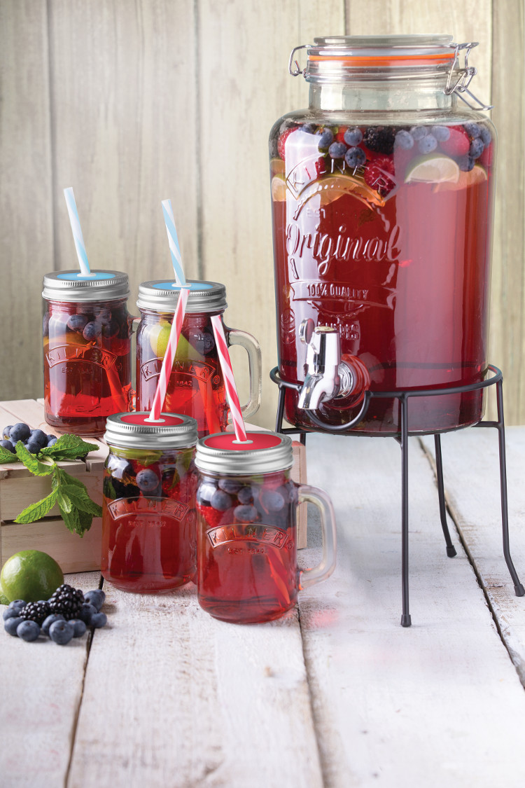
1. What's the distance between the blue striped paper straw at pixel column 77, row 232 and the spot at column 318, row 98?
They're about 0.248 metres apart.
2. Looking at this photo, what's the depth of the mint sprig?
1.192 metres from the camera.
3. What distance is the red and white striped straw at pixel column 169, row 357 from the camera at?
Roughly 1.173 metres from the viewpoint.
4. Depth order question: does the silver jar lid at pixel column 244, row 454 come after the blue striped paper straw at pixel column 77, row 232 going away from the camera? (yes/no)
No
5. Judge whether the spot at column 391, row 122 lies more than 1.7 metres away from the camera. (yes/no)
No
